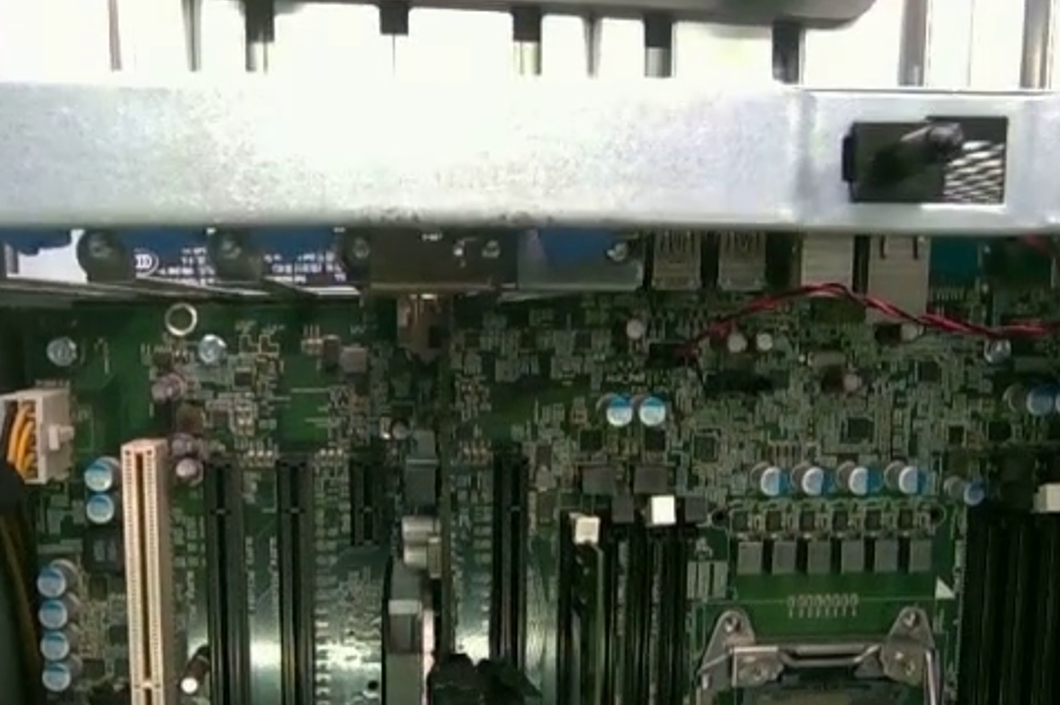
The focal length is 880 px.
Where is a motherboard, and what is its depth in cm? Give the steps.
Position in the image: (686, 498)
Edge pixels: (39, 539), (969, 539)
Size in the image = 969 - 39 = 930 px
Physical size ≈ 27.5 cm
Depth = focal length · physical size / size in the image = 880 · 27.5 / 930 = 26.0 cm
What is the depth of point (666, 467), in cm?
25.5
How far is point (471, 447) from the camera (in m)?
0.253
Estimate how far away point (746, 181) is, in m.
0.100
